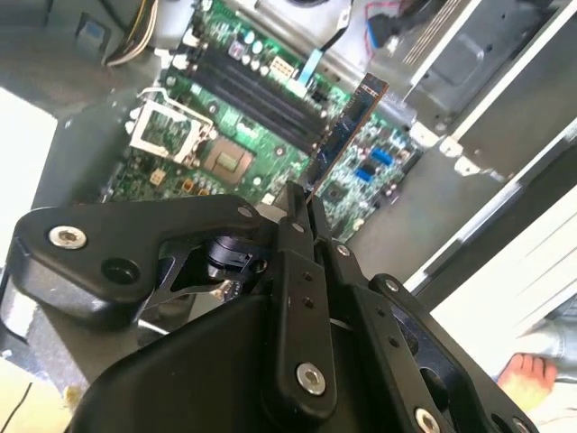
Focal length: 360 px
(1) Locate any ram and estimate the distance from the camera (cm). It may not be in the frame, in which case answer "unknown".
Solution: x=351, y=126, 14.4 cm
